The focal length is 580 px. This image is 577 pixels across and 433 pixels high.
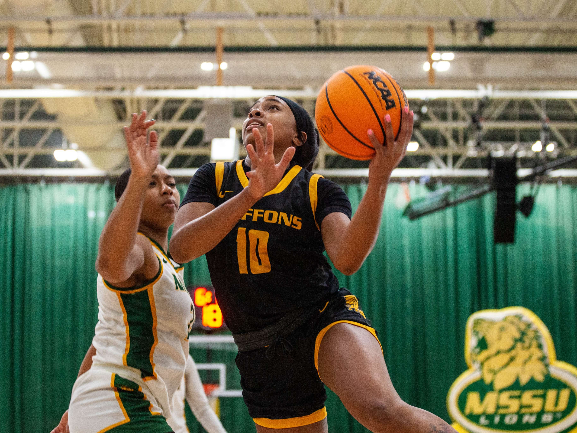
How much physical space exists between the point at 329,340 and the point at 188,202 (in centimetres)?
74

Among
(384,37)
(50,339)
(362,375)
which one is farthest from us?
(50,339)

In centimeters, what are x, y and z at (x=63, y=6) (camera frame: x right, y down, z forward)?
(-263, -246, 675)

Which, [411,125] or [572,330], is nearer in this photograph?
[411,125]

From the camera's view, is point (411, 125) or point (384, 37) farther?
point (384, 37)

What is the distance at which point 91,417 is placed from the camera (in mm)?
2076

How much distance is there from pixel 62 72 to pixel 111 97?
107 inches

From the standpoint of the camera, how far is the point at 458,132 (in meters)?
12.7

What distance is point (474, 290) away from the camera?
1117 cm

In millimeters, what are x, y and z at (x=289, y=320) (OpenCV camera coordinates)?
(4, 373, 2082)

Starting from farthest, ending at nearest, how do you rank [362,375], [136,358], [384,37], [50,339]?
[50,339]
[384,37]
[136,358]
[362,375]

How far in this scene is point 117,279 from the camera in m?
2.00

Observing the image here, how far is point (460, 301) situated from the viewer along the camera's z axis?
11.2 meters

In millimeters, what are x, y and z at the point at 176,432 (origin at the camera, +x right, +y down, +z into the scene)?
(-754, 1458, 3914)

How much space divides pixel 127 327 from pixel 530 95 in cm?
807

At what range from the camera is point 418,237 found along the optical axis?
1139cm

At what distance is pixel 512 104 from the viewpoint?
38.2 ft

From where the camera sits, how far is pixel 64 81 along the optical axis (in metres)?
6.74

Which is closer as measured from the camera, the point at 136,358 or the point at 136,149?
the point at 136,149

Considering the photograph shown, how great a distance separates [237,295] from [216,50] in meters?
4.88

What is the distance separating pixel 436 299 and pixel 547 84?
14.2ft

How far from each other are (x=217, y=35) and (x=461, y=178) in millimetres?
6974

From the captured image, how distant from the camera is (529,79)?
6.80 meters
